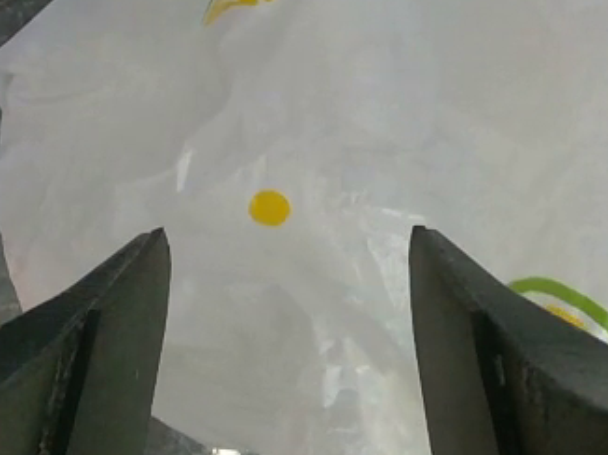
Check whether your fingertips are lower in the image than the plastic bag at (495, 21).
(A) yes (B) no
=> (A) yes
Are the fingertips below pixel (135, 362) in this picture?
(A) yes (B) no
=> (B) no
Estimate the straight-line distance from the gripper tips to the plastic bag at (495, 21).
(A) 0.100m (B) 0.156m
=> (A) 0.100m
